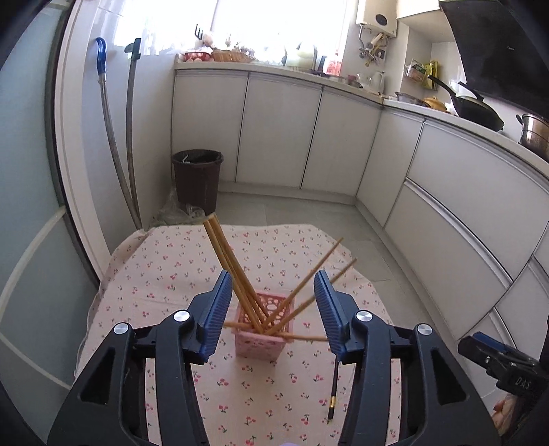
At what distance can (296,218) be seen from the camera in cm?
118.4

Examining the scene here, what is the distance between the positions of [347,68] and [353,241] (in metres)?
1.380

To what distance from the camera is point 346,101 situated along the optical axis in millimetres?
1008

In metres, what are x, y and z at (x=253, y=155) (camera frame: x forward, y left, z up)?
(1.154, 0.120, 0.388)

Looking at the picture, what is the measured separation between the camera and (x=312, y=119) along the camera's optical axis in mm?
1064

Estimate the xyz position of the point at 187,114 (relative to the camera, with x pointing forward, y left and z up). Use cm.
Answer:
(96.7, 47.0, 59.2)

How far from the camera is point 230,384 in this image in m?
0.245

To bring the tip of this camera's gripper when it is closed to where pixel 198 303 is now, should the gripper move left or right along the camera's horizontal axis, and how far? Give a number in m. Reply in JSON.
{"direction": "left", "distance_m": 0.034}

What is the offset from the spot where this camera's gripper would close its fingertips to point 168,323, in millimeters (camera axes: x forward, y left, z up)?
(-62, 41, -4)

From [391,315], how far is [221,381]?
0.716m

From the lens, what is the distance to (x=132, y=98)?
401 millimetres

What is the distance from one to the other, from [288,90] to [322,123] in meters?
0.271

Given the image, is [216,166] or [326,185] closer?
[216,166]

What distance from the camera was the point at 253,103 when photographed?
98.2cm

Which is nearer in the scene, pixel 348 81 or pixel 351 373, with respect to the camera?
pixel 351 373

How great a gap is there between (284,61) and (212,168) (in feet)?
3.566

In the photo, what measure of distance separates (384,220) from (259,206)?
28.45 inches

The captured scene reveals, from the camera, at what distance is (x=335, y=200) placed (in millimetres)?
1395

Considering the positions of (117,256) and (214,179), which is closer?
(117,256)

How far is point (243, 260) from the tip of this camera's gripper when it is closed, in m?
0.350

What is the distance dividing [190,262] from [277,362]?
0.276 meters

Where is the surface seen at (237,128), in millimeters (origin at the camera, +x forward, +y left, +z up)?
(1052, 199, 518)

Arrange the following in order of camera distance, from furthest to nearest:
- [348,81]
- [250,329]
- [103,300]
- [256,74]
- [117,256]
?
[348,81]
[256,74]
[117,256]
[103,300]
[250,329]

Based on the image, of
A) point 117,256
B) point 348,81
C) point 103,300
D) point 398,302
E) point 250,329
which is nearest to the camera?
point 250,329

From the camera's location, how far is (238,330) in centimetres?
23.7

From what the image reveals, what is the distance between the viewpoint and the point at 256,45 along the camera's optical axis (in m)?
1.206

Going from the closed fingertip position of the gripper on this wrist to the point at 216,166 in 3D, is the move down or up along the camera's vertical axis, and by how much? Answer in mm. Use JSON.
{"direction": "up", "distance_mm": 299}
